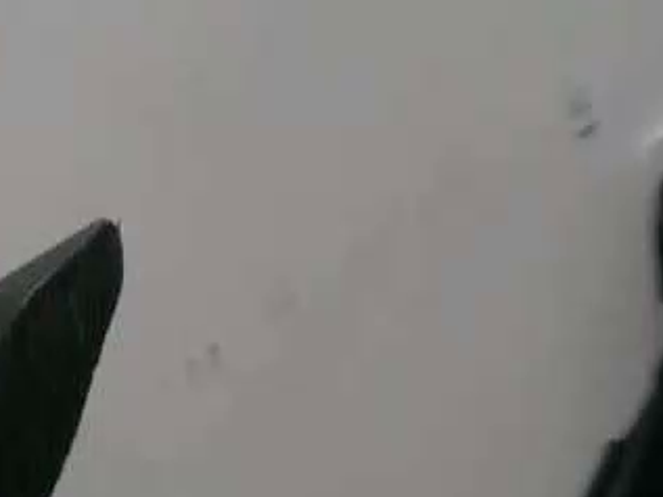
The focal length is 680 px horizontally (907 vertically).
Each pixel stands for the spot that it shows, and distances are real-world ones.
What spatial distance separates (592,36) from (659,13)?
4.3 centimetres

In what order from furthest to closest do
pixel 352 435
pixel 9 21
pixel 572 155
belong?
pixel 9 21 → pixel 352 435 → pixel 572 155

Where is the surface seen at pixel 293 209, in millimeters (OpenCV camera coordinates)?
(-34, -25, 598)

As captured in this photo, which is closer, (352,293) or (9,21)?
(352,293)

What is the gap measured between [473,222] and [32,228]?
508 millimetres

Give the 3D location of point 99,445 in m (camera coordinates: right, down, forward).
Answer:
(-0.258, 0.164, 0.754)

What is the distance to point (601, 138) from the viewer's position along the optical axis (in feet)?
1.536

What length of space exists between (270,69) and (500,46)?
0.665 feet

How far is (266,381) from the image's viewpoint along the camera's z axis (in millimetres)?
634

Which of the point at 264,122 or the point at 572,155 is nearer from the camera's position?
the point at 572,155

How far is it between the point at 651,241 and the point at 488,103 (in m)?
0.135

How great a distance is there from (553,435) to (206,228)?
0.340m

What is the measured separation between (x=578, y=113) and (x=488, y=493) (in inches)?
9.09

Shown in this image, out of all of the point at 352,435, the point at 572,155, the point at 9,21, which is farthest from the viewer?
the point at 9,21

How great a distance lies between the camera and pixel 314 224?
58.9cm

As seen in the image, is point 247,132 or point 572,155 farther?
point 247,132

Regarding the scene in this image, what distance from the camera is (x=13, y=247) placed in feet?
2.557

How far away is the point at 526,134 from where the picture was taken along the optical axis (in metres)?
0.493

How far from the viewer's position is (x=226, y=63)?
0.615 meters

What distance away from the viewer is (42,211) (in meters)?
0.755

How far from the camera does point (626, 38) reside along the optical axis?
45.3 centimetres

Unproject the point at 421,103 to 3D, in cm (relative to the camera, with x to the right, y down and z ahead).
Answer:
(6.9, -8.5, 53.0)

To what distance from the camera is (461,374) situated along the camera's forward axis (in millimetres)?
538
